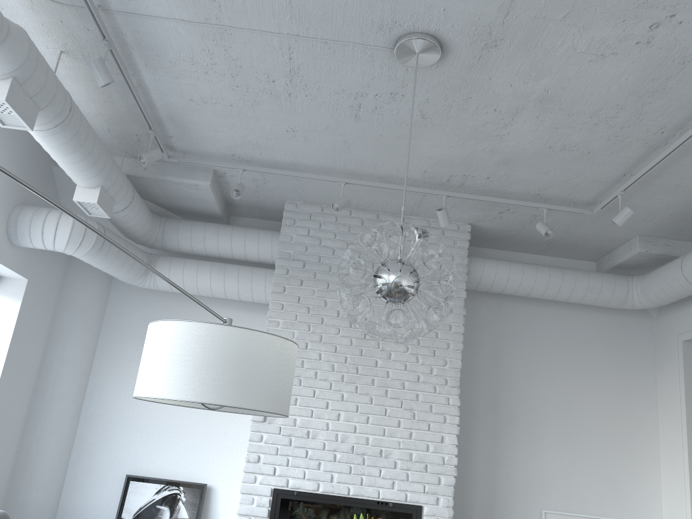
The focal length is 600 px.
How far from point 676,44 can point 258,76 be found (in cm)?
221

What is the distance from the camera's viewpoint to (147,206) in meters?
5.38

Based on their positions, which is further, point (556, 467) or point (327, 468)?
point (556, 467)

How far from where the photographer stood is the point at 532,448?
5376 millimetres

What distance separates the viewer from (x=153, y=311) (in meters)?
5.55

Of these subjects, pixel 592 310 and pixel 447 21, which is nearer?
pixel 447 21

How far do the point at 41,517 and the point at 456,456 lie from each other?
349 centimetres

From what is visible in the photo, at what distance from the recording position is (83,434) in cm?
520

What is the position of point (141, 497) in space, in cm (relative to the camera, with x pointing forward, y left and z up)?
(501, 171, -199)

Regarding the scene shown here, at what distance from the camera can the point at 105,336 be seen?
17.9ft

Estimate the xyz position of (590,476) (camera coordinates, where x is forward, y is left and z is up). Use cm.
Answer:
(533, -217, -193)

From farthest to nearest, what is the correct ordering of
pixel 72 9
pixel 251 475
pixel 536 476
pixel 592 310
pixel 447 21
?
pixel 592 310 → pixel 536 476 → pixel 251 475 → pixel 72 9 → pixel 447 21

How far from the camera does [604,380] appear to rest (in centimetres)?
559

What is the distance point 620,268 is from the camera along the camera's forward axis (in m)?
5.62

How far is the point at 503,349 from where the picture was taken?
5.63 metres

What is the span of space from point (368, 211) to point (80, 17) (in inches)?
111

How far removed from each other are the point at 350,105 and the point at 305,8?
2.82ft

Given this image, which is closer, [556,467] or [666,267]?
[666,267]

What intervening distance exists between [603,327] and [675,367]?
0.69 m

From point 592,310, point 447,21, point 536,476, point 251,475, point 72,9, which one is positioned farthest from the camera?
point 592,310

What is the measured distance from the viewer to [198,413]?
530 cm

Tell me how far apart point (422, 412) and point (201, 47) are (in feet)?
10.4

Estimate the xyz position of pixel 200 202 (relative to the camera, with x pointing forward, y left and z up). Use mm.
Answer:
(5227, 1270, 498)
